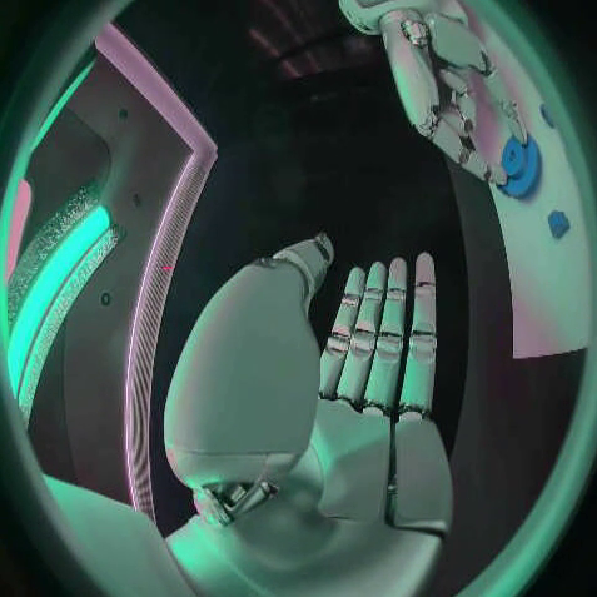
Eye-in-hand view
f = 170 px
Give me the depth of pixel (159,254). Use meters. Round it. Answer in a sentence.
Looking through the camera, pixel (159,254) is about 1.07 m away.
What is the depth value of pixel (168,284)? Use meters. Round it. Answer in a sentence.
Pixel (168,284) has a depth from the camera of 1.15 m.
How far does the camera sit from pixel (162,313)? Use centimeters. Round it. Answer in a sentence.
From the lens, pixel (162,313) is about 111 cm away.
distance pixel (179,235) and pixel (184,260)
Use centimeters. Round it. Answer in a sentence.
A straight line from pixel (179,235) to pixel (184,260) would be 24 cm long.
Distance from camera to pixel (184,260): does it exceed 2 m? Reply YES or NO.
NO
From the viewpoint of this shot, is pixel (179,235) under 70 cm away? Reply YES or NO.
NO
